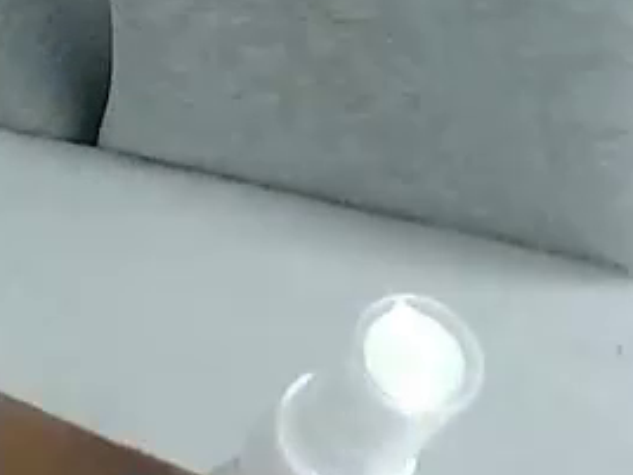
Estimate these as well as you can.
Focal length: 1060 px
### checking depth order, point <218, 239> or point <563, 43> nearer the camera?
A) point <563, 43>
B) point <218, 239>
A

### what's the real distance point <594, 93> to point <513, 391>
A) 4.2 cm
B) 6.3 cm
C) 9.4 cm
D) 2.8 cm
C

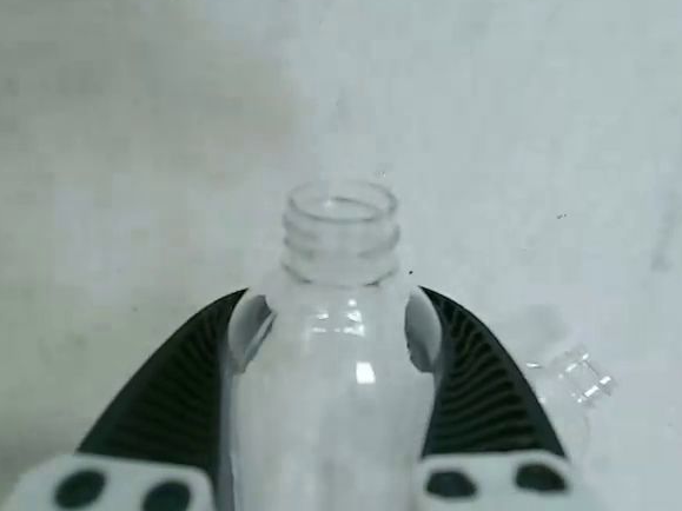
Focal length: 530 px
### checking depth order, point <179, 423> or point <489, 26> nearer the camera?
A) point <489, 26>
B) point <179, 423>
B

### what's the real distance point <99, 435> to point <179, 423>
1.2 cm

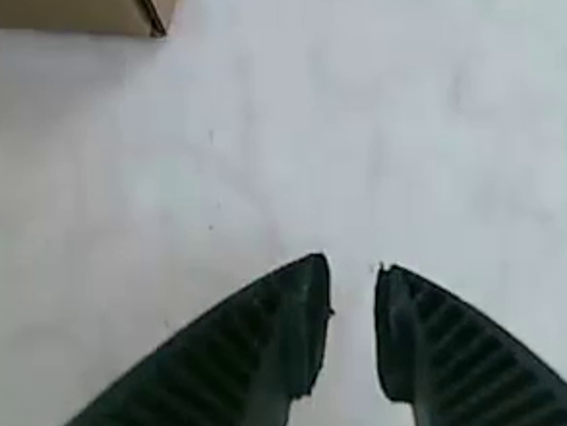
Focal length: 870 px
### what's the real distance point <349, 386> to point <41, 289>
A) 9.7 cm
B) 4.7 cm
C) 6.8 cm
C

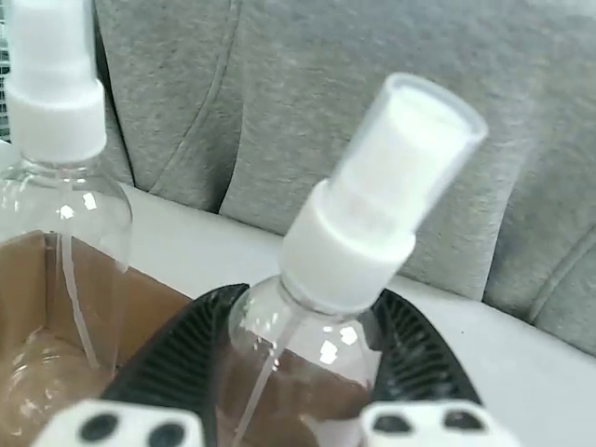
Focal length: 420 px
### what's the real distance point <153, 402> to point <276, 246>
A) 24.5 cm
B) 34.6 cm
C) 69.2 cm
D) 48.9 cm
A

